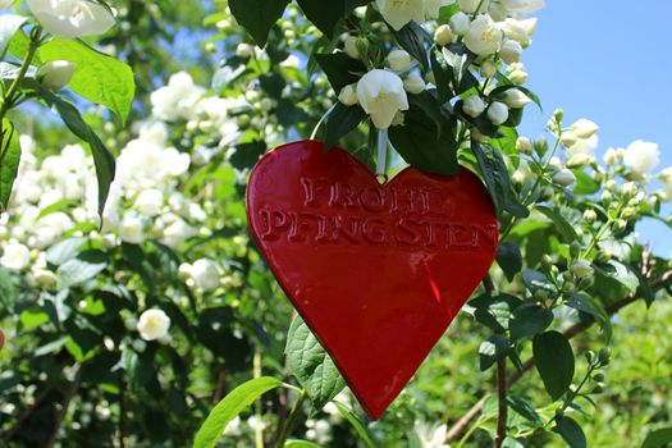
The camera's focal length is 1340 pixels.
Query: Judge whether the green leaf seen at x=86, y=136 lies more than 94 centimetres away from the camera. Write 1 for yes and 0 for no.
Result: 0
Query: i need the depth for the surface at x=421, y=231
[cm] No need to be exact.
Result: 60 centimetres
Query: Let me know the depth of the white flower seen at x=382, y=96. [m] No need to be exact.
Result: 0.55 metres
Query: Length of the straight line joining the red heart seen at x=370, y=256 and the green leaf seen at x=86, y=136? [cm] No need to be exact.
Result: 13 centimetres
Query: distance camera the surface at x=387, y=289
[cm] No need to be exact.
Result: 59 centimetres
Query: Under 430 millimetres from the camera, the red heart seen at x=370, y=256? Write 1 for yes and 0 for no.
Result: 0
